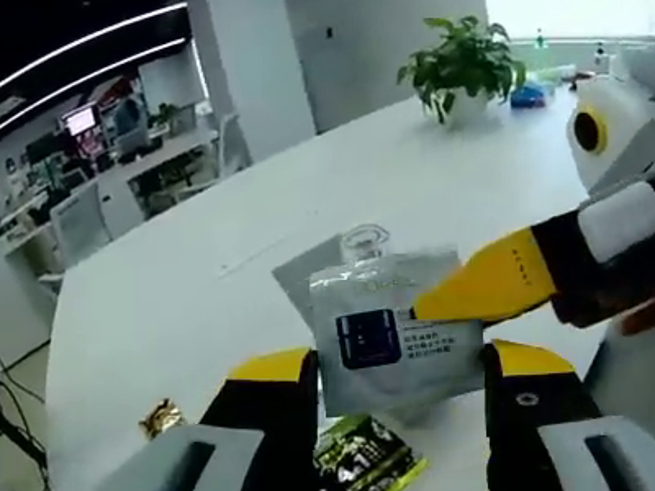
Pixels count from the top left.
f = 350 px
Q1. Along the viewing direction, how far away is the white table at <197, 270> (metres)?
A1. 0.684

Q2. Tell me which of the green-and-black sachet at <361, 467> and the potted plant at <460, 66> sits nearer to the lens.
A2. green-and-black sachet

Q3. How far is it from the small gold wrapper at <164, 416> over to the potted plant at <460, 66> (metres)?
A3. 1.051

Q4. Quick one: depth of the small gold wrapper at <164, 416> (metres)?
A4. 0.381

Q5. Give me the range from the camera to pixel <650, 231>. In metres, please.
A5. 0.086

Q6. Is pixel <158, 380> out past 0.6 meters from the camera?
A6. No

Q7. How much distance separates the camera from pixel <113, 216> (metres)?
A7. 1.980

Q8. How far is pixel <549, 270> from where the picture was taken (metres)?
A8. 0.107

